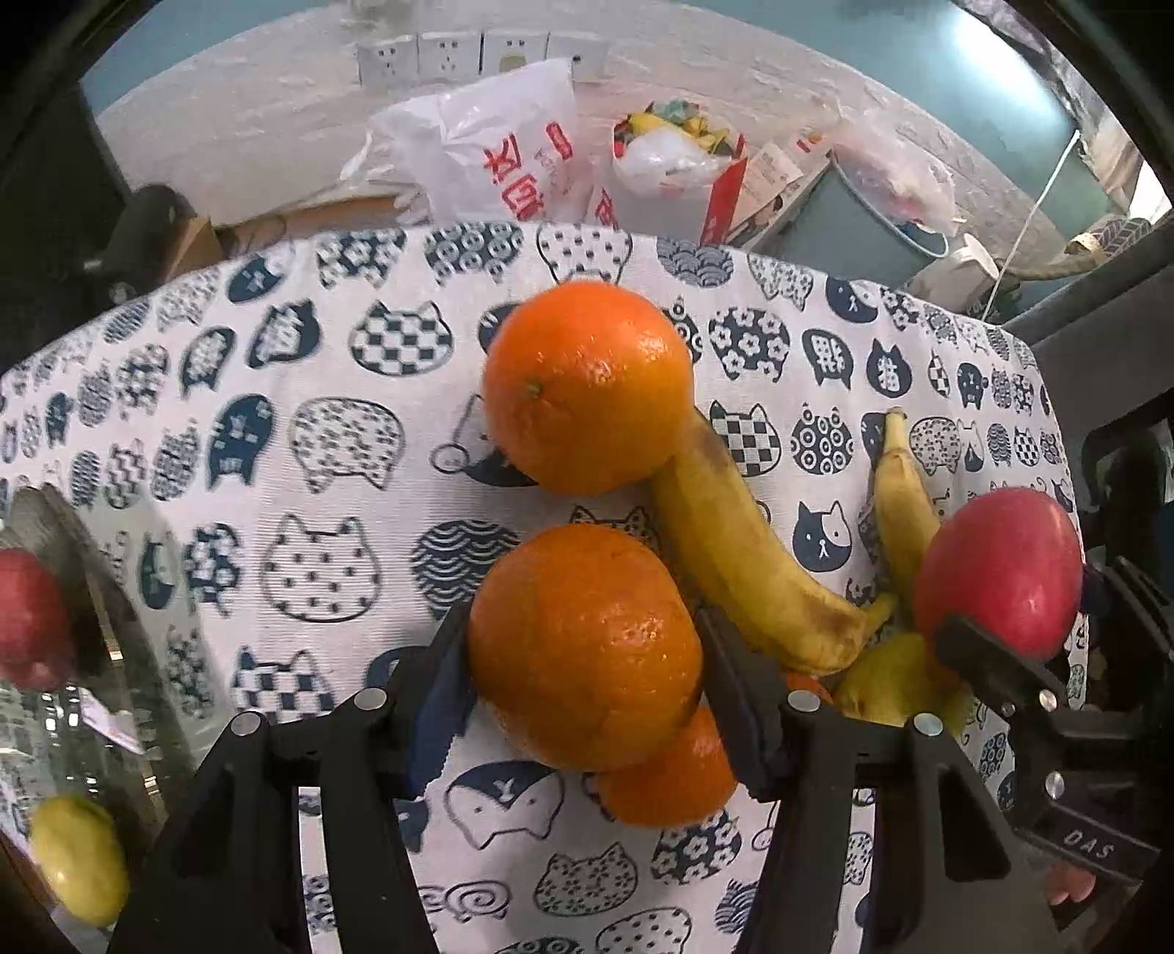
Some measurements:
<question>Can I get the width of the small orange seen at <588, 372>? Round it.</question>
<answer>6 centimeters</answer>
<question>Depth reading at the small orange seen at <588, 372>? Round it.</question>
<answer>12 centimeters</answer>
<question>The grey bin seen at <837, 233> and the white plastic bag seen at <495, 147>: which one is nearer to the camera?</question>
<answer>The white plastic bag</answer>
